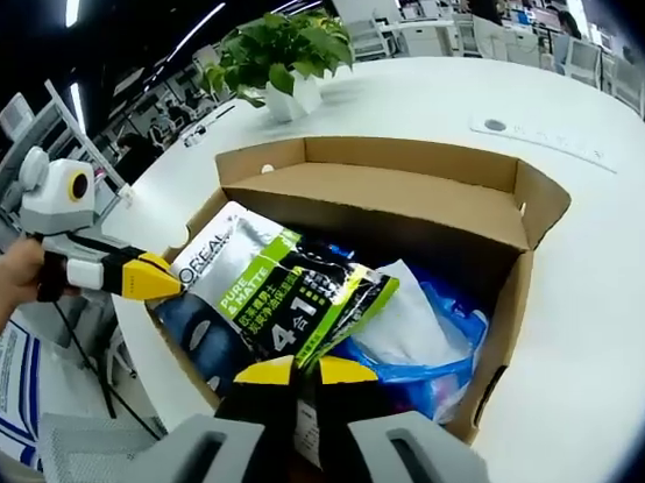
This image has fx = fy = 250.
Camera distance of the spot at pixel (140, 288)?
14 cm

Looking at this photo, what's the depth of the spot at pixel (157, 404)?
20 cm

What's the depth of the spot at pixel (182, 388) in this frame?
21 cm

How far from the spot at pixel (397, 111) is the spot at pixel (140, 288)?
49 cm

